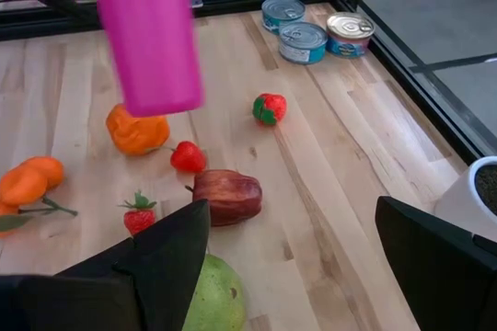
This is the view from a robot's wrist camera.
To pass between the orange pepper-like fruit at 136,130 and the dark red apple without going around either, which side of the dark red apple should the fingers skim past, right or left?
1) right 2) left
2) left
If you crop this photo a little at a time from the top edge, which of the orange pepper-like fruit at 136,130 or the dark red apple gets cut off first?
1) the dark red apple 2) the orange pepper-like fruit
2) the orange pepper-like fruit
Suppose this photo were printed on window glass so it reads correctly from indoors. Seen from indoors, is the dark red apple to the left or right of the orange pepper-like fruit at 136,130?
1) left 2) right
2) right
